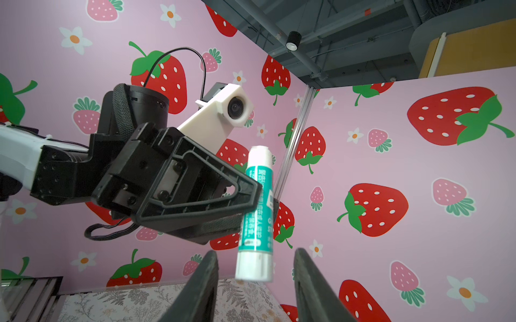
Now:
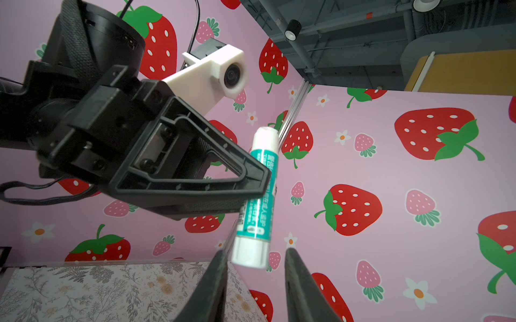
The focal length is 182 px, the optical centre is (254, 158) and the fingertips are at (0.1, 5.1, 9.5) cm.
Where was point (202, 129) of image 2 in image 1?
[204, 158]
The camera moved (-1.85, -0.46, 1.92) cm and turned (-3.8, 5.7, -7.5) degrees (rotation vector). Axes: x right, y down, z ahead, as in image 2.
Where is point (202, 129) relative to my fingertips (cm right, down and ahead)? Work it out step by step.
Same point in image 1: (204, 158)
Lens distortion: small
With the camera's turn undone = (204, 158) rotated by (3.8, -5.7, 7.5) degrees = (185, 138)
Shift in x = 185 − 202 = -17 px
Pixels from centre = 185 − 254 = -69 px
Depth = (focal length × move right − pixels from centre × move ahead) / shift = (182 × (-1.85) − (-69) × 1.92) / (-17) = (-336.7 − (-132.48)) / (-17) = -204.22 / (-17) = 12.0 cm
Right of the camera = (x − centre x) × depth / focal length = (202 − 254) × 12.0 / 182 = -3.4 cm
Down from the camera = (y − centre y) × depth / focal length = (129 − 158) × 12.0 / 182 = -1.9 cm
Offset = (right, down, depth) − fingertips = (-3.4, -1.9, 12.0) − (0.1, 5.1, 9.5) = (-3.5, -7.0, 2.5) cm
Is that point where the fingertips would close? no
